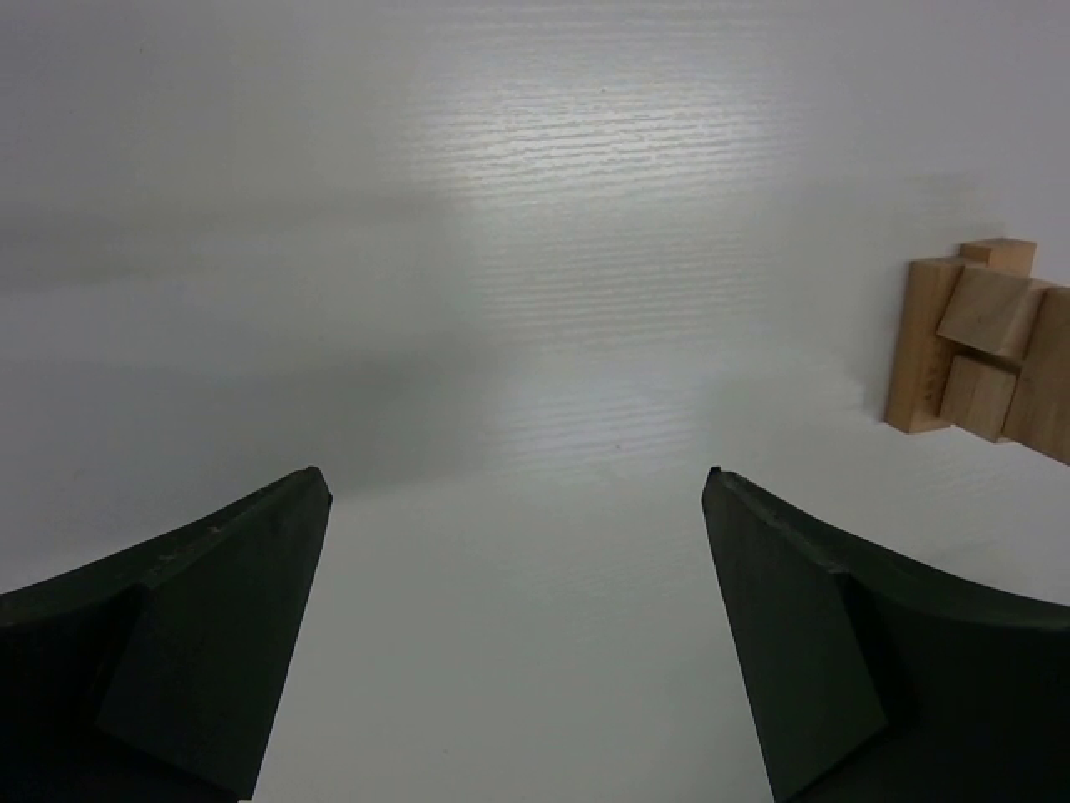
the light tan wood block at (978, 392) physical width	1.0 in
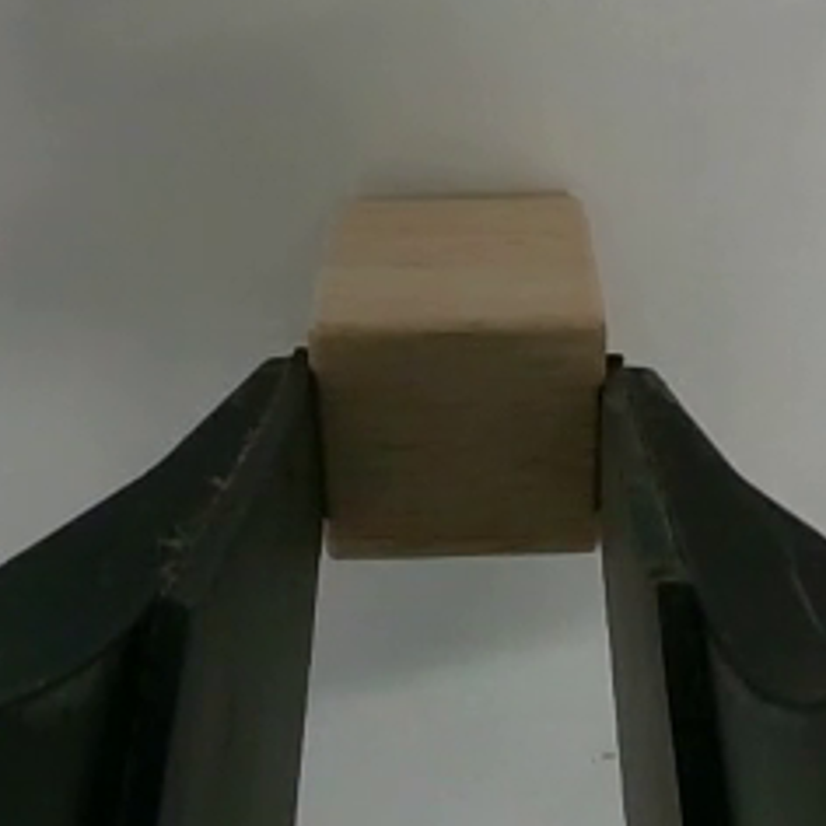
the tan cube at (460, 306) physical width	1.1 in
